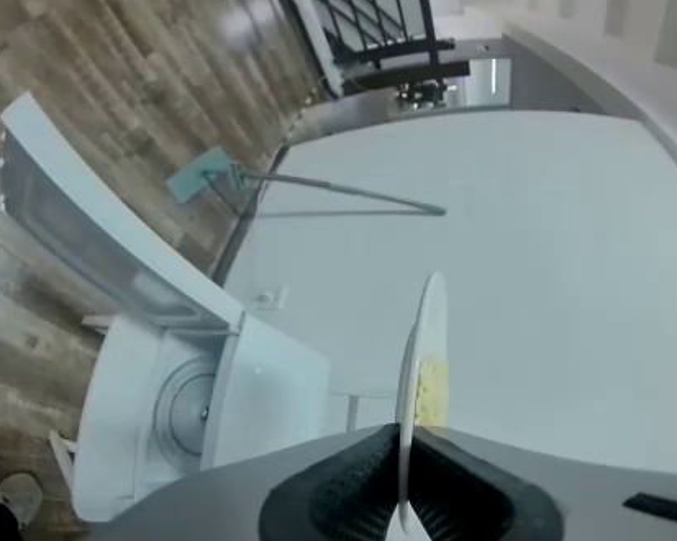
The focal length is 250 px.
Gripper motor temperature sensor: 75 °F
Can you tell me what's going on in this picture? A gripper holds a white plate with something yellow on it, near an open white microwave, with a flat-headed mop leaning on a pale wall above a wood-look floor.
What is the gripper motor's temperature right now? The gripper motor's temperature reads 75 °F.
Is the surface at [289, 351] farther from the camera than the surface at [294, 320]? No.
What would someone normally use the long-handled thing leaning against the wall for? It looks like a flat mop, which is normally used for cleaning floors.
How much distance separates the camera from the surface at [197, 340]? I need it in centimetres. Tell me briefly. Along the camera's viewing axis, the surface at [197, 340] is 45.1 cm out.
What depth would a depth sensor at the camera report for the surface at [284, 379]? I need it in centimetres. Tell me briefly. The depth of the surface at [284, 379] is 39.8 cm.
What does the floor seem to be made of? It seems to be made of brown wood or wood-look planks.
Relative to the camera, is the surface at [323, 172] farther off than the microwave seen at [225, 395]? Yes.
